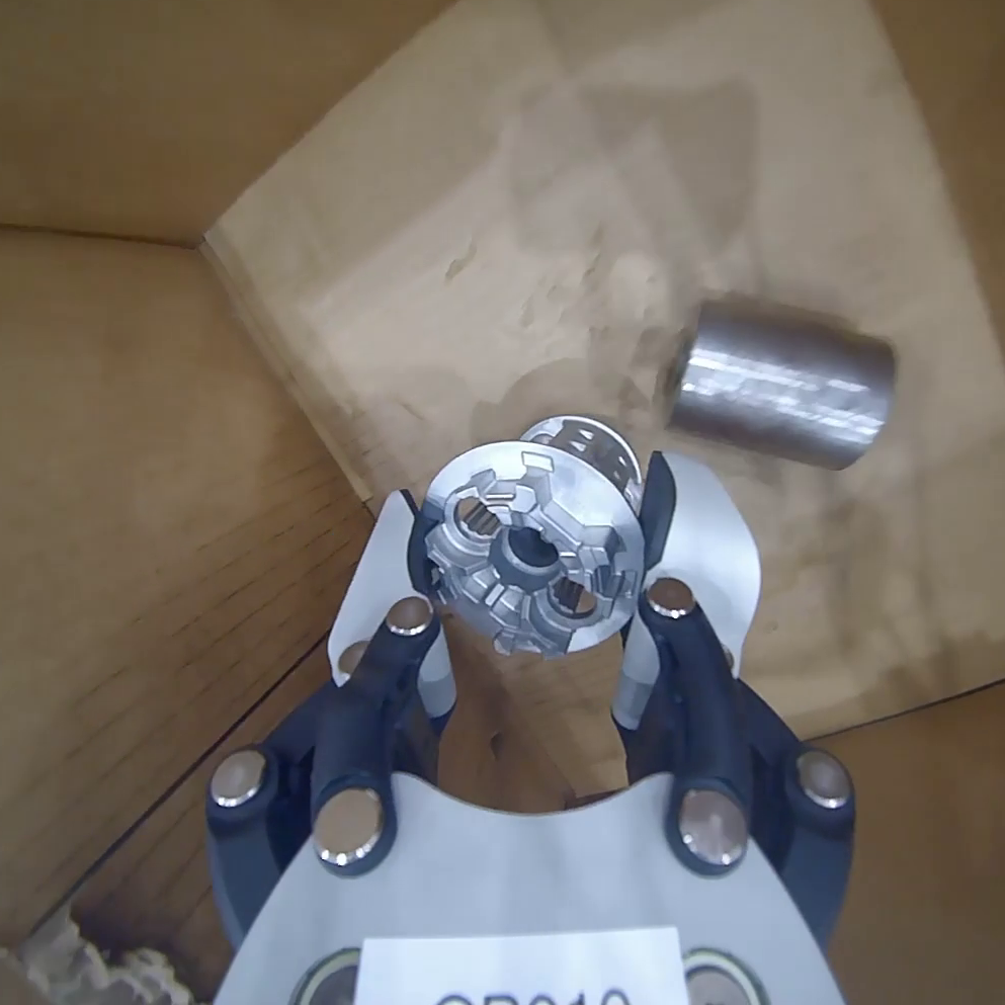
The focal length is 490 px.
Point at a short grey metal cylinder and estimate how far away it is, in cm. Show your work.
Position in the image: (773, 380)
Opposite edges: (764, 450), (799, 313)
Size in pixels = √((799 - 764)² + (450 - 313)²) = 141 px
True size ≈ 3.9 cm
Distance = focal length · true size / size in pixels = 490 · 3.9 / 141 = 13.6 cm
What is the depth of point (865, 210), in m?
0.13
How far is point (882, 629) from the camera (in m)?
0.18
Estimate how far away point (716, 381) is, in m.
0.13
